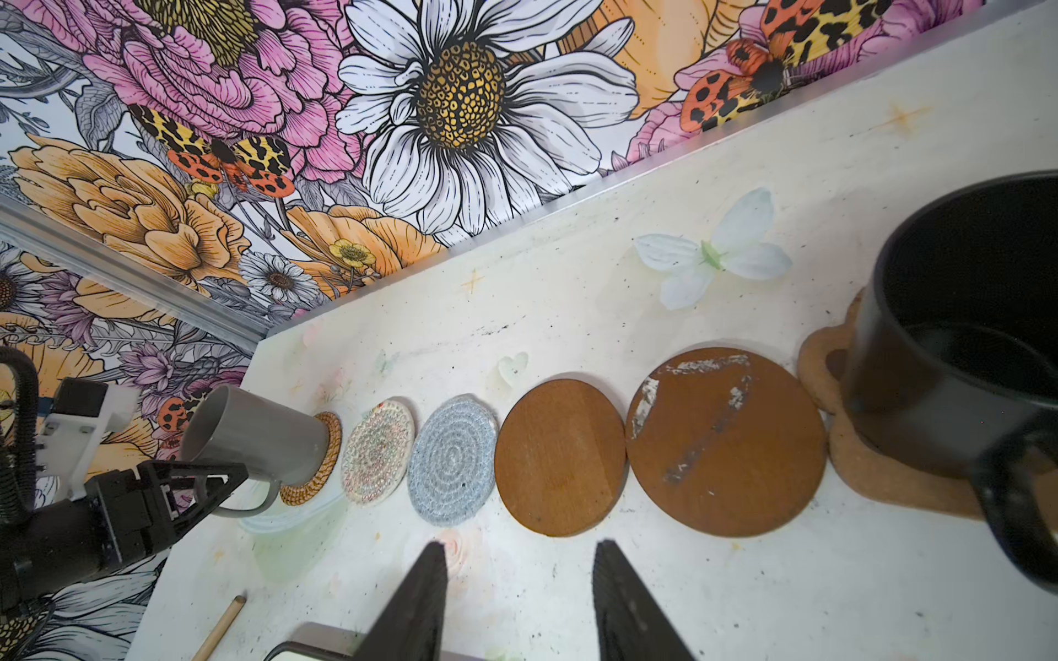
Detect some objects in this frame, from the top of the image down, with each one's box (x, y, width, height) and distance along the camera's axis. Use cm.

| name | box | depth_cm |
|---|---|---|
| brown wooden coaster | [798, 291, 260, 240] | 19.0 |
| brown wooden coaster | [625, 348, 201, 189] | 22.4 |
| brown wooden coaster | [495, 379, 132, 158] | 27.4 |
| gray woven coaster | [407, 395, 91, 132] | 33.1 |
| multicolored woven coaster | [342, 400, 73, 105] | 39.1 |
| brown wooden coaster | [280, 411, 62, 95] | 44.3 |

